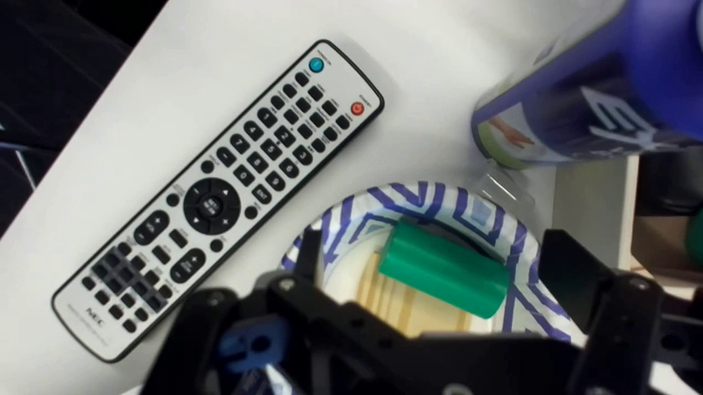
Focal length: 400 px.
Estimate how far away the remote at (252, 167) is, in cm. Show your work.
Real size ≈ 20.5 cm
Opposite edges: (75, 337), (358, 67)
Size in pixels = √((358 - 75)² + (337 - 67)²) = 391 px
Depth = focal length · real size / size in pixels = 400 · 20.5 / 391 = 21.0 cm
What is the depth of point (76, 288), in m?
0.212
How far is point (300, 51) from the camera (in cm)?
23.1
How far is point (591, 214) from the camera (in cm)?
19.6
